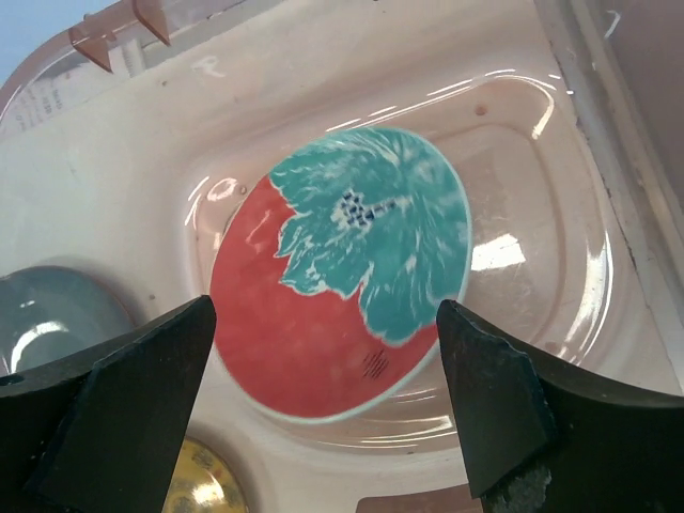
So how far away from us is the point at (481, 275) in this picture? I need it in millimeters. Looks like 314 millimeters.
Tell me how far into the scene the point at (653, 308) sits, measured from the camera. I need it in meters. Depth: 0.283 meters.
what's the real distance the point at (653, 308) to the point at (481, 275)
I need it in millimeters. Somewhere around 115 millimeters.
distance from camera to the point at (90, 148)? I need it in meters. 0.420 meters from the camera.
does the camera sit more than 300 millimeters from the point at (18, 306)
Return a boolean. True
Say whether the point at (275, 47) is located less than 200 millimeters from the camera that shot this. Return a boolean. False
